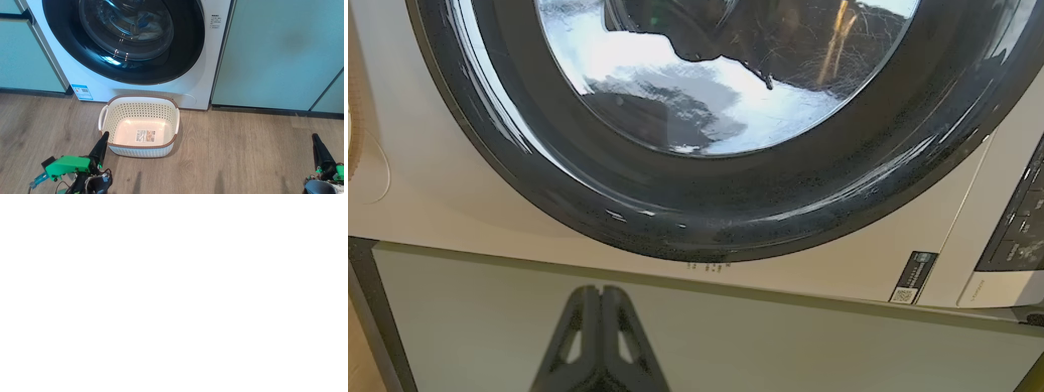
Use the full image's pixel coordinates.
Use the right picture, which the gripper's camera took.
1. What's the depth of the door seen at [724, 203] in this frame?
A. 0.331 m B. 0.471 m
B
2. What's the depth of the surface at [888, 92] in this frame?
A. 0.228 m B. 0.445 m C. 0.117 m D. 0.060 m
B
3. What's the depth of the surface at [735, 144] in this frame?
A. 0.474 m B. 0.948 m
A
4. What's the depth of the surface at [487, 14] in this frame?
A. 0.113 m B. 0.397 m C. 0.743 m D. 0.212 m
B
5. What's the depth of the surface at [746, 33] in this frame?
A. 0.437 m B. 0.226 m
A
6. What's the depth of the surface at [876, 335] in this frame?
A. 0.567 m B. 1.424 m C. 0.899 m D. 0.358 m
A
